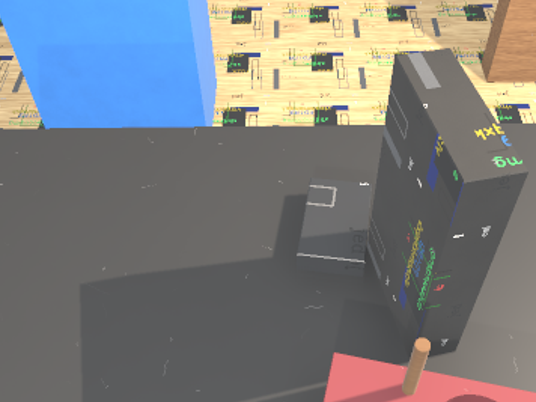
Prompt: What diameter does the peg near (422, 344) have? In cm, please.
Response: 0.8

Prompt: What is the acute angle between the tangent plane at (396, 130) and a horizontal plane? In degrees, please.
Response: 90

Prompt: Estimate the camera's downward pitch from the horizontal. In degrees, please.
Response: 48

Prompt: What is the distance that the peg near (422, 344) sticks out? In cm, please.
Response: 5.3

